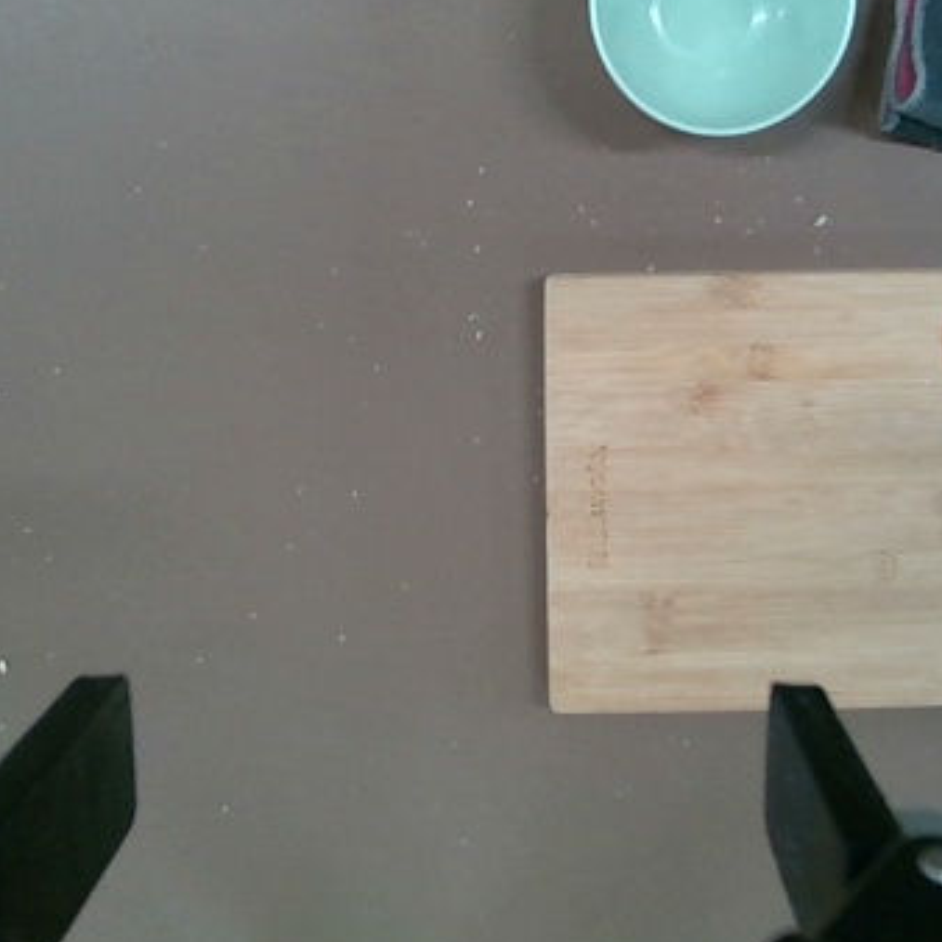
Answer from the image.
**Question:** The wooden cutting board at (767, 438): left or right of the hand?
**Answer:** Right

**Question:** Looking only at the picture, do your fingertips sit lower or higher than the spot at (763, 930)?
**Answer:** Higher

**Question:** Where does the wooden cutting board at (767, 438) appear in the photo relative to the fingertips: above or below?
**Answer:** Above

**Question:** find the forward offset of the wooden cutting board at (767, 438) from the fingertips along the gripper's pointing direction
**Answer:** ~39 centimetres

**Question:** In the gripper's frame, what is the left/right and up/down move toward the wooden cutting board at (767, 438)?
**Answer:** 14 centimetres right / 5 centimetres down

